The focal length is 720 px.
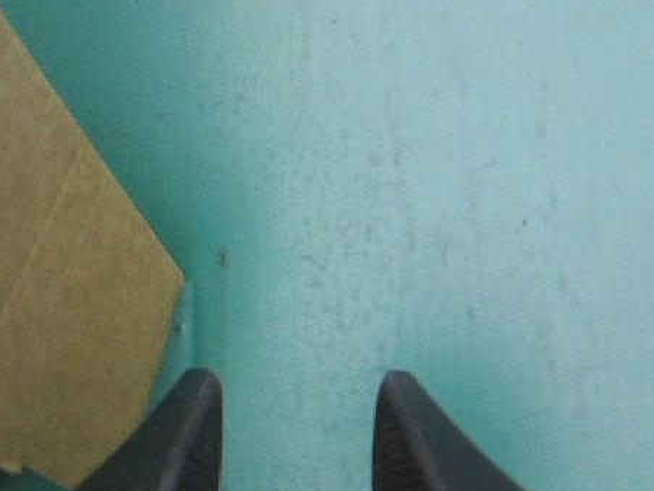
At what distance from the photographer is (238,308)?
322mm

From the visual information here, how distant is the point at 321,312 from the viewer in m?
0.315

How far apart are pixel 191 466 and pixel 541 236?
0.782ft

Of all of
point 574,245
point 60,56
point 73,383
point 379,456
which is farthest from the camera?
point 60,56

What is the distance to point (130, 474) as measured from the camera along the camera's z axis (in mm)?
85

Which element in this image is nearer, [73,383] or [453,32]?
[73,383]

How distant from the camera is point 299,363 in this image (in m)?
0.313

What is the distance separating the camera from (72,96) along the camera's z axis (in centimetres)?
35.2

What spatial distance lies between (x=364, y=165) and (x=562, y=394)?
12.5cm

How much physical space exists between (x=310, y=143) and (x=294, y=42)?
5.0cm

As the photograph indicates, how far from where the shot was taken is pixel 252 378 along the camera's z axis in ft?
1.035

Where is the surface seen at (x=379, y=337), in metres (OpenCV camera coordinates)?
(0.022, 0.039, 0.309)

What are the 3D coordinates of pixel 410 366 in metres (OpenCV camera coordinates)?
(0.035, 0.051, 0.305)

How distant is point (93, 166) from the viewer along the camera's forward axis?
22.5 cm

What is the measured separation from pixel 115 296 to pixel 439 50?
0.177 metres

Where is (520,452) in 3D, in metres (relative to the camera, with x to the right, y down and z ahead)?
(0.076, 0.082, 0.292)

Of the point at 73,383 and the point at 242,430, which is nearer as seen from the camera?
the point at 73,383

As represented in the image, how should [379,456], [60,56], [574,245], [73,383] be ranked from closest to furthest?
[379,456]
[73,383]
[574,245]
[60,56]

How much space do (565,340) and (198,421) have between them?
228 mm

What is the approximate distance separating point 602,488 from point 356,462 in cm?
9.4

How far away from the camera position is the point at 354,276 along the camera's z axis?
315 millimetres

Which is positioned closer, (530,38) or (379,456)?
(379,456)

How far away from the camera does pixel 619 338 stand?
293 millimetres
